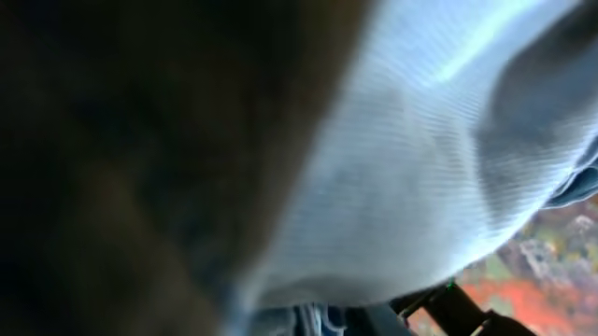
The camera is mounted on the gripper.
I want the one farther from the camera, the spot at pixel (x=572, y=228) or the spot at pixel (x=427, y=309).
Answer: The spot at pixel (x=572, y=228) sits farther back.
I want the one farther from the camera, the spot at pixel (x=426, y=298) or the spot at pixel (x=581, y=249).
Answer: The spot at pixel (x=581, y=249) sits farther back.
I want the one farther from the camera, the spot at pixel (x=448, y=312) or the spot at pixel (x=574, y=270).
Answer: The spot at pixel (x=574, y=270) sits farther back.
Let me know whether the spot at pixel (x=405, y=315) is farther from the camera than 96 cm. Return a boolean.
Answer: false
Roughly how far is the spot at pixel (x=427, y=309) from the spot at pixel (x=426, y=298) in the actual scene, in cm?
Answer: That's roughly 1.6 cm.
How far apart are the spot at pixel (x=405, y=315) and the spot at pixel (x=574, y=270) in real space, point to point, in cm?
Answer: Straight line: 60.1 cm.
